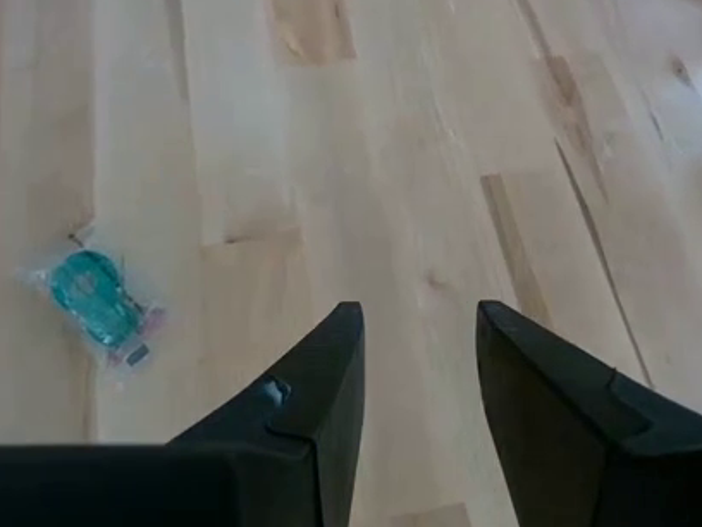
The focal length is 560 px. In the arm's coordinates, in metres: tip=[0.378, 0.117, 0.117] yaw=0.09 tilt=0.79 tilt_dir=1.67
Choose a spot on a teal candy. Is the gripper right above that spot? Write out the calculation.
Teal candy: pixel (92, 297)
Going straight down, the gripper lands at: (409, 414)
Error right in the picture ≈ -0.128 m
Error up in the picture ≈ 0.042 m
Picture right, in the arm's axes = (cos(yaw), sin(yaw)) = (cos(0.09), sin(0.09)) = (0.996, 0.090)
Picture up, in the arm's axes = (-sin(yaw), cos(yaw)) = (-0.090, 0.996)
Move = error right · picture right + error up · picture up = -0.128 · (0.996, 0.090) + 0.042 · (-0.090, 0.996) = (-0.131, 0.030) m
Target = tip + move = (0.378, 0.117) + (-0.131, 0.030) = (0.247, 0.147) m
Distance to move = √((-0.131)² + 0.030²) = 0.134 m
Lined up (within 0.02 m)? 0.134 ≥ 0.02, so no
